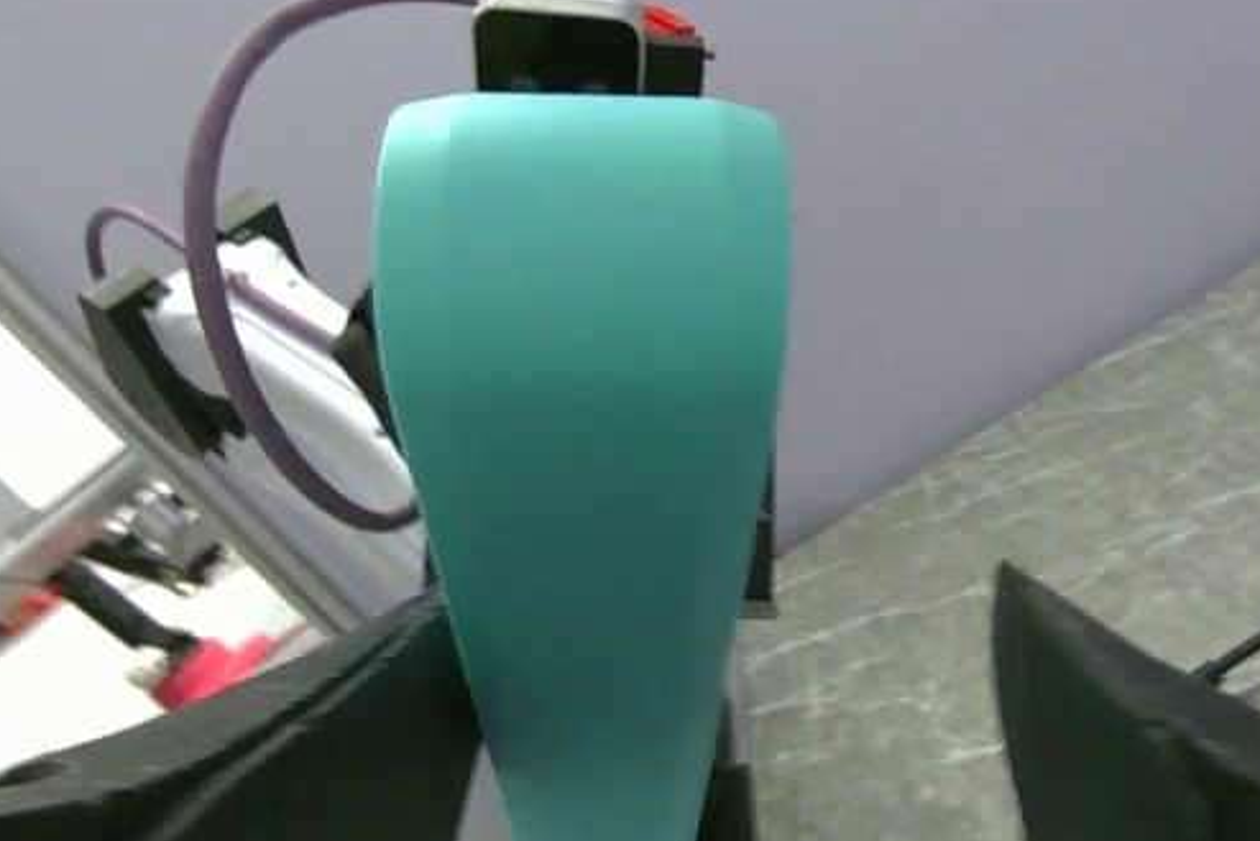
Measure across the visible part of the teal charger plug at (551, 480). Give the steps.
Physical size: about 3.0 cm
Edges: (415, 480), (765, 480)
Apparent size = 765 - 415 = 350 px
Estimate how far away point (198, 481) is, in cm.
76.9
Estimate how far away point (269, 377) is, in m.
0.414
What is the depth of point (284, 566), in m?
0.802
